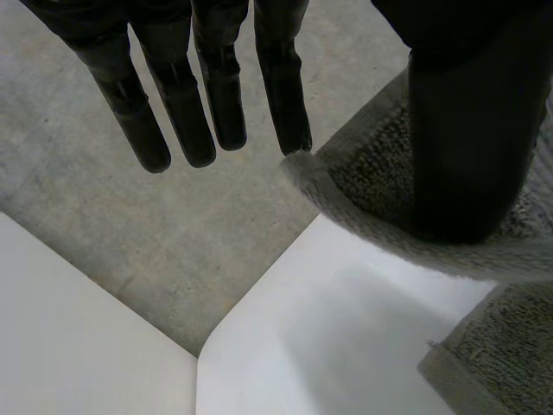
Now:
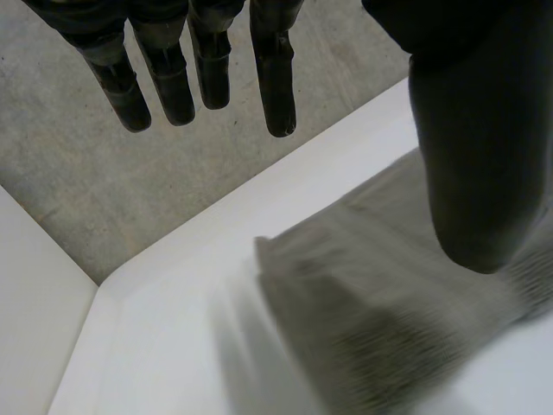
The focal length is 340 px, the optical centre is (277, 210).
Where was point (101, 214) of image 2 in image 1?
[181, 271]
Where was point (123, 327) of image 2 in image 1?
out of view
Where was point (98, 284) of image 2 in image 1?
[196, 355]
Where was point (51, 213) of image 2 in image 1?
[127, 282]
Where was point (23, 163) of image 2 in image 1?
[88, 232]
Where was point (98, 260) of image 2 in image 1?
[190, 326]
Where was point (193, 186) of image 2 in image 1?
[277, 213]
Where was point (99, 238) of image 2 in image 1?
[185, 299]
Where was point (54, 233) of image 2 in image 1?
[136, 305]
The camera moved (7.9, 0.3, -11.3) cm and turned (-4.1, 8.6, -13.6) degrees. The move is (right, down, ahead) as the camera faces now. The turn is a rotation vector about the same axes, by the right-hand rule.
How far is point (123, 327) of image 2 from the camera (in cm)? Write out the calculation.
In image 1: out of view, so can't triangulate
Estimated depth ~ 39.9 cm
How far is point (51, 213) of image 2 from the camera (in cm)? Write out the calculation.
In image 1: (127, 282)
Lens distortion: small
Without the rotation = (127, 282) rotated by (4.1, -8.6, 13.6) degrees = (52, 216)
Parallax in y = 216 - 213 = 3 px, too small to triangulate
Estimated depth ~ 54.6 cm
